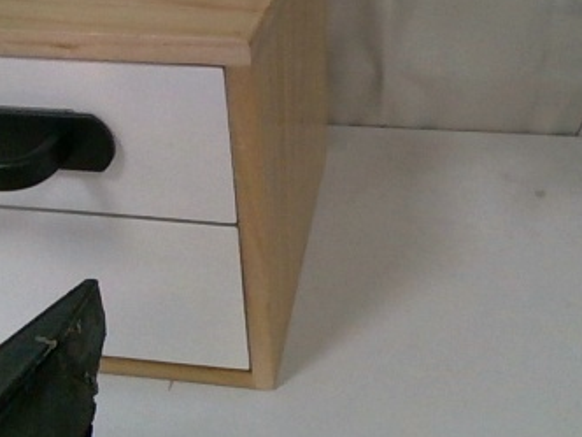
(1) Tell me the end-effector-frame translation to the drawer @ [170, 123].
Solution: left: 7.2 cm, then down: 7.3 cm, then forward: 18.4 cm
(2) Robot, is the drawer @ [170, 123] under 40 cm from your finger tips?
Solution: yes
